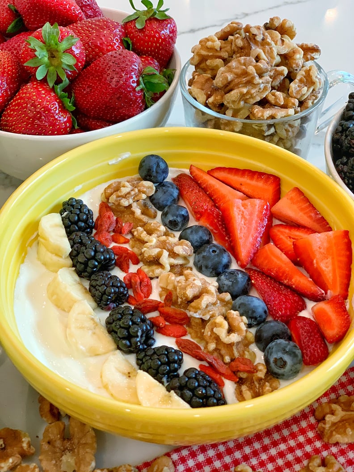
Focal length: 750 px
how far the blackberry at column 196, row 389 from the banana slice at column 156, row 393
Measure in millimetres. Digits only.
17
Grasp planning: width of the whole strawberry at column 53, row 53? Measure in millimetres. Digits only.
33
Depth check: which is nearer the camera, the banana slice at column 156, row 393 or the whole strawberry at column 53, row 53?
banana slice
Could you tell me the width of the blueberry at column 283, row 359? Measure in millimetres. Digits only.
18
Along the viewing direction, how far away is the blueberry at column 283, row 359? Measure in millimetres. Digits only.
312
Give me the range from the camera to the blackberry at column 196, row 389. Measure in millimetres. Digits only.
302
